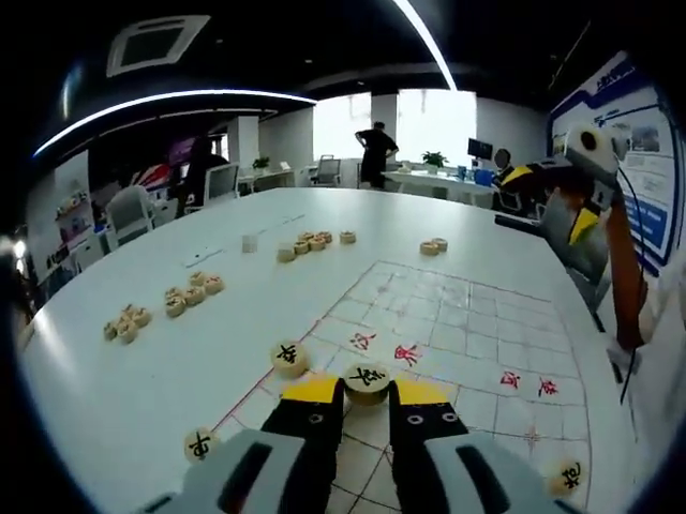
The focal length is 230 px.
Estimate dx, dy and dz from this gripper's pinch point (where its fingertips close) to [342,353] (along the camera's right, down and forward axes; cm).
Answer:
(-1.0, 0.7, 3.9)

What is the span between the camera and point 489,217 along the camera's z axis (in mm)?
560

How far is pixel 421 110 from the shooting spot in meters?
3.63

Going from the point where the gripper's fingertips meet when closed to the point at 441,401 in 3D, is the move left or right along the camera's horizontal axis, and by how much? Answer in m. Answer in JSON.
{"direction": "right", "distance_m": 0.037}

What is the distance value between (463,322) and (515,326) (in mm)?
58

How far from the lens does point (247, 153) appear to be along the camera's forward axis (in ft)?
15.78

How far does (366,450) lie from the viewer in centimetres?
9.8

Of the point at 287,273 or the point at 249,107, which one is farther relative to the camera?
the point at 249,107

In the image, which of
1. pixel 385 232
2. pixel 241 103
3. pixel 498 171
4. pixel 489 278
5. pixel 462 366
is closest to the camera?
pixel 462 366

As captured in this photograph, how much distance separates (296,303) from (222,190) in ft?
6.87

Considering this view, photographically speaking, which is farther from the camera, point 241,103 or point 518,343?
point 241,103

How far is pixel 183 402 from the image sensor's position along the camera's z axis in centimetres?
10.8

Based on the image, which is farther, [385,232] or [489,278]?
[385,232]

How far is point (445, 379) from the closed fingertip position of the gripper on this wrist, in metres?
0.07

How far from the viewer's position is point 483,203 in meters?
2.43

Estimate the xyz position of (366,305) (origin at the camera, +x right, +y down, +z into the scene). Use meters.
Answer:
(0.007, 0.028, 0.216)

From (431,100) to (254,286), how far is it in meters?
5.11

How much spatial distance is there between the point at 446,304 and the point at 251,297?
8.11 inches

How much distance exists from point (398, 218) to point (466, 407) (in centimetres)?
43.5

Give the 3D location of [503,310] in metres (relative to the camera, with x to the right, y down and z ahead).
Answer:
(0.153, 0.035, 0.203)

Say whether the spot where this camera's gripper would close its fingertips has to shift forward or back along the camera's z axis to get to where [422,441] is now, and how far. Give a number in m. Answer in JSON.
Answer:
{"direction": "back", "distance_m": 0.070}

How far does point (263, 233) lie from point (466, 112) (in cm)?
484.1

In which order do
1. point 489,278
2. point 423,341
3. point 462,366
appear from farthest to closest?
point 489,278, point 423,341, point 462,366

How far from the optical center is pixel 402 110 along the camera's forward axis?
380.2cm

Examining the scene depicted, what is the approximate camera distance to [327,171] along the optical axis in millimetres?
4039

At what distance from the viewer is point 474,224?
0.48 meters

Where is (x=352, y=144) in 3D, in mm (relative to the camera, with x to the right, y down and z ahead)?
(-150, -3039, 4539)
